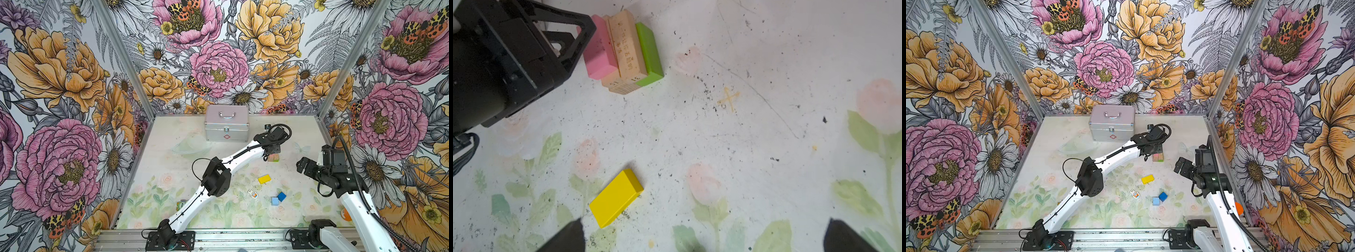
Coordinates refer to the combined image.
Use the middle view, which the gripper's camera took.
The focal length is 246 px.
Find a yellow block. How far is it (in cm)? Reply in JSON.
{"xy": [616, 199], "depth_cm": 27.7}
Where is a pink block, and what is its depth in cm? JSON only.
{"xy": [597, 52], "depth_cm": 25.9}
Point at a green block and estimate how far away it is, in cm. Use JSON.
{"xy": [649, 52], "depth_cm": 28.3}
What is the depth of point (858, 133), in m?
0.225
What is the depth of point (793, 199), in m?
0.235
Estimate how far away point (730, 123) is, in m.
0.264
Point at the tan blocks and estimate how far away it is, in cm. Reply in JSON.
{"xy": [626, 47], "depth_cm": 26.8}
